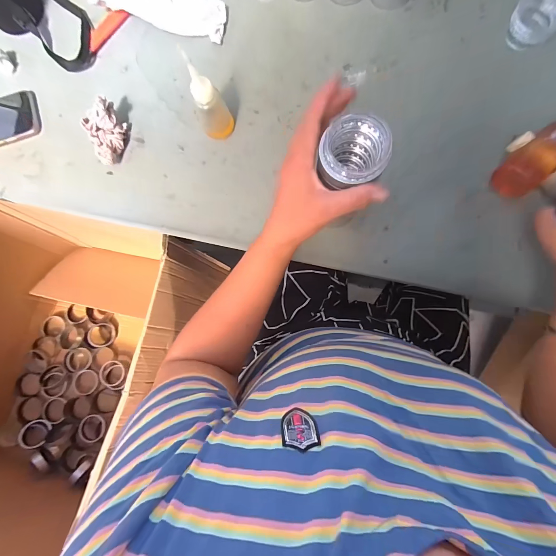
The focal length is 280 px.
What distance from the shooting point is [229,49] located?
0.480 metres

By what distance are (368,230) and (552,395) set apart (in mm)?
310

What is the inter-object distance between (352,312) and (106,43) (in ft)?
2.147

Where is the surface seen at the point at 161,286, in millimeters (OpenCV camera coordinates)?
(-223, 17, 539)

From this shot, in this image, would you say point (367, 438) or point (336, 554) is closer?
point (336, 554)

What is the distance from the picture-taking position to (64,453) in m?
0.767

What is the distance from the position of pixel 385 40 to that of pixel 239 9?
0.251 meters

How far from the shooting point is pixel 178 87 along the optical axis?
19.09 inches

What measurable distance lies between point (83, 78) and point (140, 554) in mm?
663

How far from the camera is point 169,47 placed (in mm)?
479

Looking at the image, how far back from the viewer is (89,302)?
1.013m

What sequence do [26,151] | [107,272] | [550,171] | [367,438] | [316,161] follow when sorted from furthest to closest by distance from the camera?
[107,272]
[26,151]
[550,171]
[316,161]
[367,438]

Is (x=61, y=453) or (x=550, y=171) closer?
(x=550, y=171)

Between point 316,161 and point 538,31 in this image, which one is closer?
point 316,161

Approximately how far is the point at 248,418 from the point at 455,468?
0.167m

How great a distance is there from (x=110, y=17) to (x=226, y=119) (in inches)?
11.84

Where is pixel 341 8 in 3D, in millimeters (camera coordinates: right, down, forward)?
(106, -451, 473)

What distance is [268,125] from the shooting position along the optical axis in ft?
1.500

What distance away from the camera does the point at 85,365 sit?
2.826 ft

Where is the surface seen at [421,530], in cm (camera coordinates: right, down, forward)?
(8.9, 15.7, 17.6)

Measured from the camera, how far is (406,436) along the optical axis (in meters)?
0.241

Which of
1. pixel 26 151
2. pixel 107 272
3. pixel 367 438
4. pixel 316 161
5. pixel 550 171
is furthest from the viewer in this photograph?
pixel 107 272

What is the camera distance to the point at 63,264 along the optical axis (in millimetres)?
913
